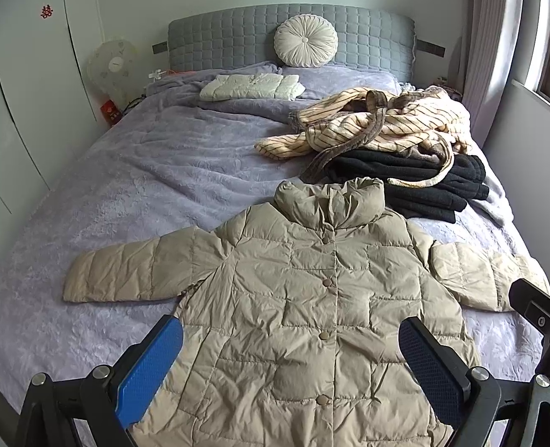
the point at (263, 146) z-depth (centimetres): 61.4
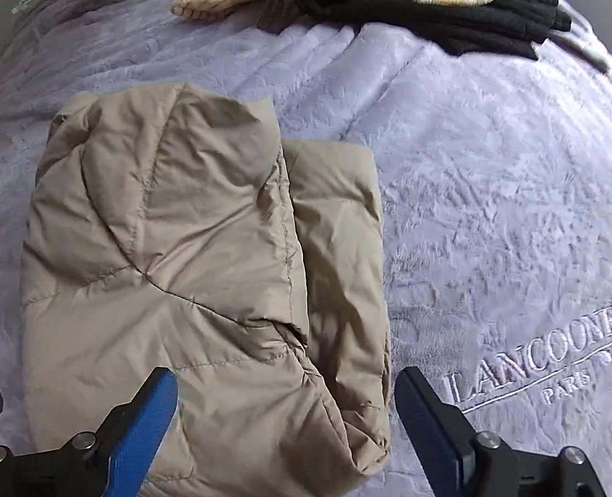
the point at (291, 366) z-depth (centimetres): 16.1
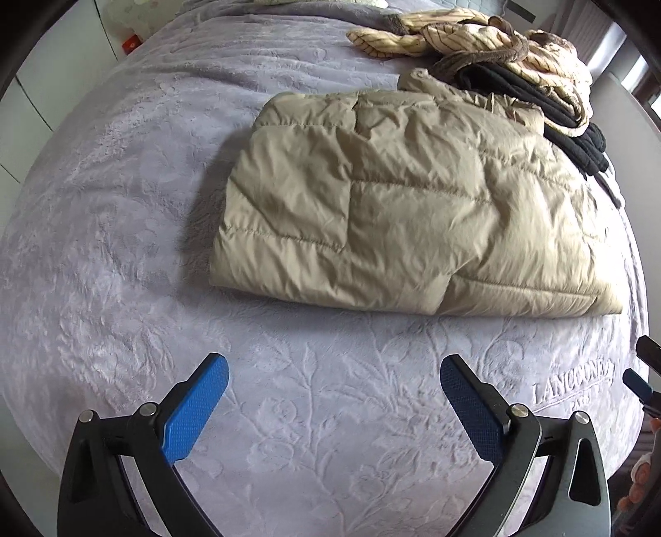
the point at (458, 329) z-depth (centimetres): 23.0
